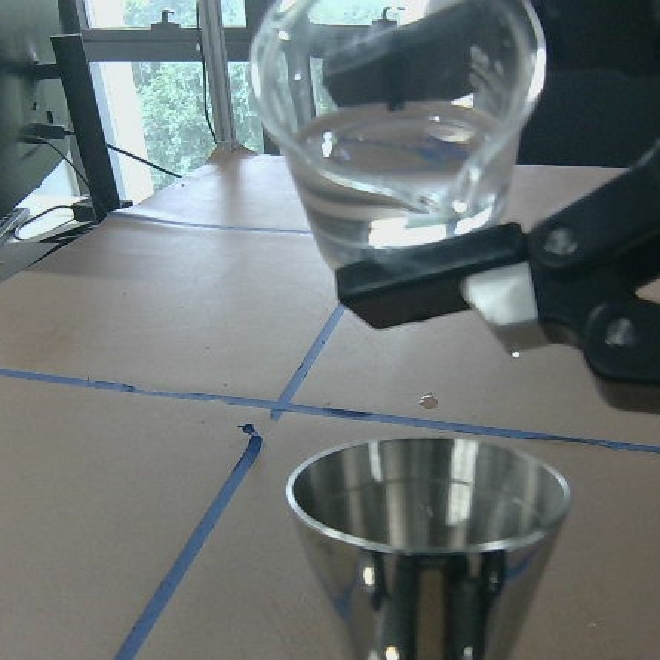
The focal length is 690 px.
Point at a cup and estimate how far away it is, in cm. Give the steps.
Position in the image: (395, 114)
Edges: (270, 134), (518, 134)
Span in pixels = 518 − 270 = 248 px
Actual span ≈ 5.2 cm
Distance = focal length × actual span / span in pixels = 690 × 5.2 / 248 = 14.5 cm
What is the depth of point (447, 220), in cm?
14.1
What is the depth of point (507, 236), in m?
0.13
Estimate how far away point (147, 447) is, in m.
0.52
